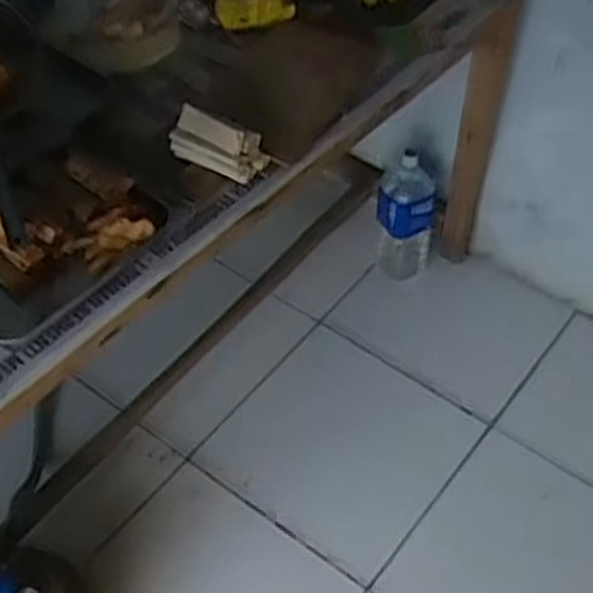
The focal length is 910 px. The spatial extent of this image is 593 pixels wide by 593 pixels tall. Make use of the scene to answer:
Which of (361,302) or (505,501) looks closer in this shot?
(505,501)

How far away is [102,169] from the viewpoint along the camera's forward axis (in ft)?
3.492

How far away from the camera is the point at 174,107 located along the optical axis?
1.252 m

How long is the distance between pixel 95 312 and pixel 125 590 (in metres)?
0.607

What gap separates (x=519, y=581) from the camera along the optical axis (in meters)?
1.511

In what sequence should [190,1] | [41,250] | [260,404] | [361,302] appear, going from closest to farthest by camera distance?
[41,250] → [190,1] → [260,404] → [361,302]

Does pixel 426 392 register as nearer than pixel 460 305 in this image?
Yes

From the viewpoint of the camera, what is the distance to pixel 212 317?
1808 mm

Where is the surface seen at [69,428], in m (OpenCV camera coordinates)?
(-0.438, 0.255, 1.747)

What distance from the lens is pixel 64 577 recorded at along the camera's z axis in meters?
1.327

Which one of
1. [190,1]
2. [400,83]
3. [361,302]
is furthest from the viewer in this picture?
[361,302]

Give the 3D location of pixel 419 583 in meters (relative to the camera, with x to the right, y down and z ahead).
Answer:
(0.201, 0.469, 1.477)

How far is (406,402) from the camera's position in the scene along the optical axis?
1.696m

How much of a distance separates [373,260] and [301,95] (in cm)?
62.7

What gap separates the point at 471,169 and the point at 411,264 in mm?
258

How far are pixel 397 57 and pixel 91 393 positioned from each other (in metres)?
0.873

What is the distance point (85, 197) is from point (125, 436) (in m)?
0.662

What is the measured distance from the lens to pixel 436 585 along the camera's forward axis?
58.37 inches

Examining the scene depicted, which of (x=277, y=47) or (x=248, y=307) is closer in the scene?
(x=277, y=47)

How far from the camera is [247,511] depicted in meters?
1.543

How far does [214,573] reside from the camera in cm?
146.3

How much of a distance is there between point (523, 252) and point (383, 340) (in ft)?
1.103

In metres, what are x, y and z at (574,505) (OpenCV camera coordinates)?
(0.468, 0.352, 1.520)
